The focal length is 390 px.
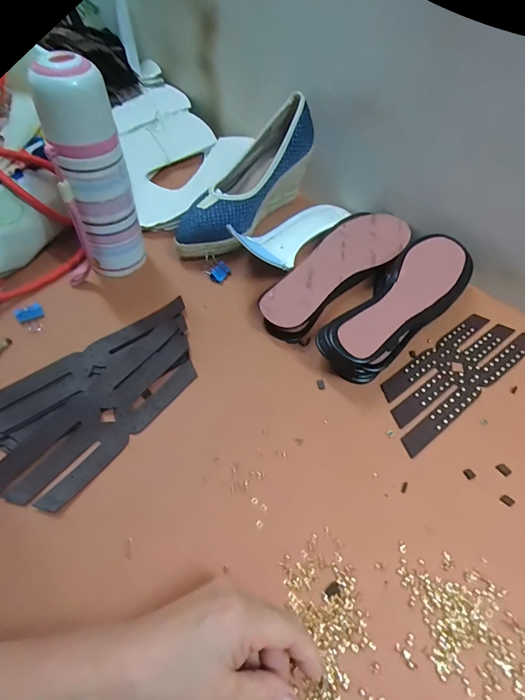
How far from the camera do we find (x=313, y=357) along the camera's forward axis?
409mm

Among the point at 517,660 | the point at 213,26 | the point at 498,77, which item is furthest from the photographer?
the point at 213,26

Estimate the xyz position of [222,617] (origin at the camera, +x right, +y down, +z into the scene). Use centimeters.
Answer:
(-2.3, 15.2, 21.9)

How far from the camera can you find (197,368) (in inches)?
15.28

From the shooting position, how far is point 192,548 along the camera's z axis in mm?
297

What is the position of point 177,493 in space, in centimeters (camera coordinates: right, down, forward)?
(-7.0, 11.9, 31.8)

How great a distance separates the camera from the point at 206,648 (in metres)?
0.212

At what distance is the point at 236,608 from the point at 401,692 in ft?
0.448

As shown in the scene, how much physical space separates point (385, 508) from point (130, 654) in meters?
0.211

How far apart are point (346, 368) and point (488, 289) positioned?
0.766ft

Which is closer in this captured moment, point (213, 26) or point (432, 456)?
point (432, 456)

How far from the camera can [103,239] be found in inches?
15.99

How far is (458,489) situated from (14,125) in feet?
1.876

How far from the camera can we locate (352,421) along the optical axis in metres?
0.366

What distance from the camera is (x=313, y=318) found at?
0.428 m

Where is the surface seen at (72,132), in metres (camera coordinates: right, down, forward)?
(-0.160, -0.183, 0.325)

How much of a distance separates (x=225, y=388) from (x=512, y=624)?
0.288m

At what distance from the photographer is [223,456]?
1.114ft

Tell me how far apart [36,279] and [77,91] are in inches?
8.04

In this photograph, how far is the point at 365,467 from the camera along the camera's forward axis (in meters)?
0.342

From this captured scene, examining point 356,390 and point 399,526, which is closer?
point 399,526

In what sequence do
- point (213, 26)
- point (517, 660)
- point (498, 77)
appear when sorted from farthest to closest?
1. point (213, 26)
2. point (498, 77)
3. point (517, 660)

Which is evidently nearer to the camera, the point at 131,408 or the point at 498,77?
the point at 131,408
